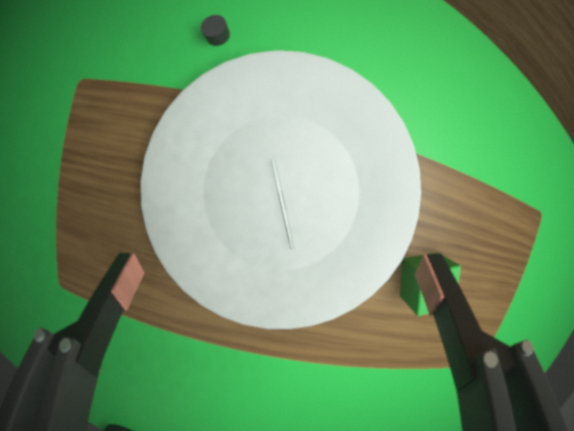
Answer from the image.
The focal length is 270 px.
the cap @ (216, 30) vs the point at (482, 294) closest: The cap @ (216, 30)
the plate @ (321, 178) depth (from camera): 8.1 in
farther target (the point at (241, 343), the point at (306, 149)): The point at (241, 343)
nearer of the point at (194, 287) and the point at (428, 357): The point at (194, 287)
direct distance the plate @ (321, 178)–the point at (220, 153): 3.2 in
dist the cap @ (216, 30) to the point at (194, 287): 7.8 in
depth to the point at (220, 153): 7.8 in
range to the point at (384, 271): 8.0 in
